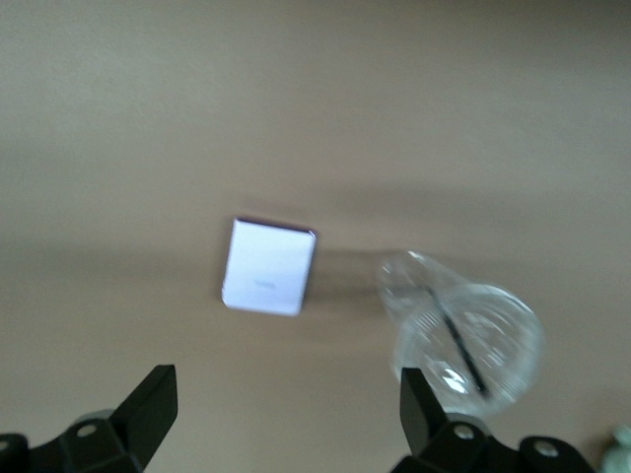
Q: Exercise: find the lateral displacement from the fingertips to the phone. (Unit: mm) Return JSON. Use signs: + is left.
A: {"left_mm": 35}
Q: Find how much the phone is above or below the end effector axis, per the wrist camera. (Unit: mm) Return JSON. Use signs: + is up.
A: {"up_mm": 6}
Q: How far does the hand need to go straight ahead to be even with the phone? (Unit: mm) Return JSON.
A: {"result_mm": 207}
